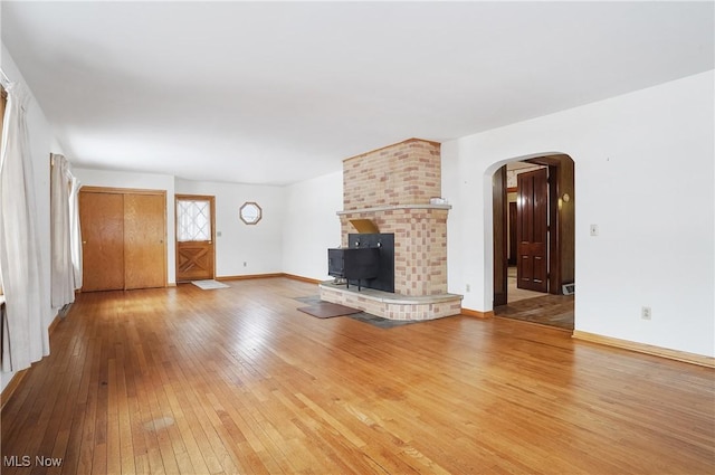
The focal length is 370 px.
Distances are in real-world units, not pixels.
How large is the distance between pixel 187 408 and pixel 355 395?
1.12 m

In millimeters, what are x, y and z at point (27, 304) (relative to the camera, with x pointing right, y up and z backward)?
(-2268, -461, -2555)

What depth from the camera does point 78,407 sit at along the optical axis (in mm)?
2467

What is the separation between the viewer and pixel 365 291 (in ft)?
18.7

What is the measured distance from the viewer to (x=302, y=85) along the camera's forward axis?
3352mm

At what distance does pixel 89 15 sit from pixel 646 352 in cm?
507

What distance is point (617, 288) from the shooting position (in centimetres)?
369

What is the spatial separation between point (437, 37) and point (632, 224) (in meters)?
2.65

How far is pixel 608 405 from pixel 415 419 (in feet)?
4.26

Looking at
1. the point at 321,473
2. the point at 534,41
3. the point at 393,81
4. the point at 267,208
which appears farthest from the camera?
the point at 267,208

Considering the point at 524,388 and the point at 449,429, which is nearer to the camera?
the point at 449,429

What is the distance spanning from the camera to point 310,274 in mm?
8797

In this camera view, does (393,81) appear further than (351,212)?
No

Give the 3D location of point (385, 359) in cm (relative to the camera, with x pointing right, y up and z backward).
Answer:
(26, -111, -339)

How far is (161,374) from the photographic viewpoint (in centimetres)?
304

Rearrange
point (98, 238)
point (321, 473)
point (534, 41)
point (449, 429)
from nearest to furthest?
point (321, 473)
point (449, 429)
point (534, 41)
point (98, 238)

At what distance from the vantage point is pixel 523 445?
6.48ft

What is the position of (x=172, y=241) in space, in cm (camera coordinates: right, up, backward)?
(-407, -10, -820)

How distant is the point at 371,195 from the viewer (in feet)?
19.9

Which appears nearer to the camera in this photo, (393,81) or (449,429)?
(449,429)

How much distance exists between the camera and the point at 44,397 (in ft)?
8.57

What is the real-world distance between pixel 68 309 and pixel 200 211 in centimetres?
396

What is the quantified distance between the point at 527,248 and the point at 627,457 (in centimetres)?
586
